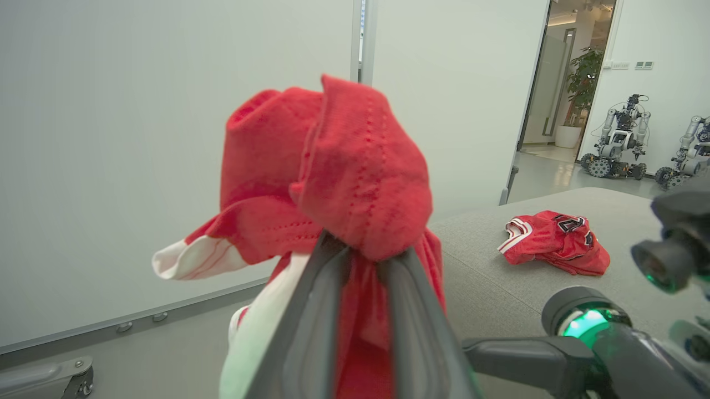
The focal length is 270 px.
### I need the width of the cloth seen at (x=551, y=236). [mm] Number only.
97

